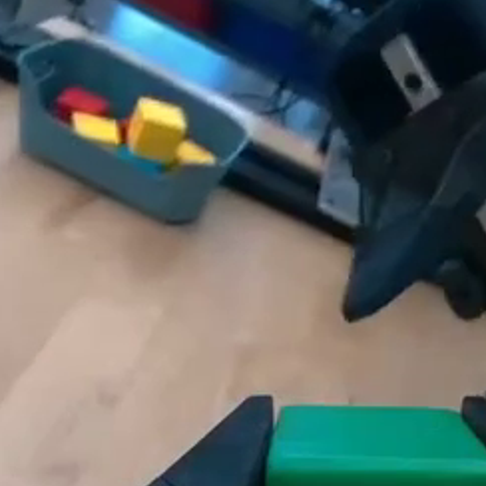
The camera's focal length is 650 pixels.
**the yellow block at pixel (156, 126), width
Give it in metres. Return JSON.**
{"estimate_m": 0.039}

**What's the range from the camera to the yellow block at pixel (156, 126) in metres? Return JSON.**
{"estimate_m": 0.441}

**What's the distance from my viewpoint to the green cube at pixel (377, 471) in metres? Return JSON.**
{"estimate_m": 0.080}

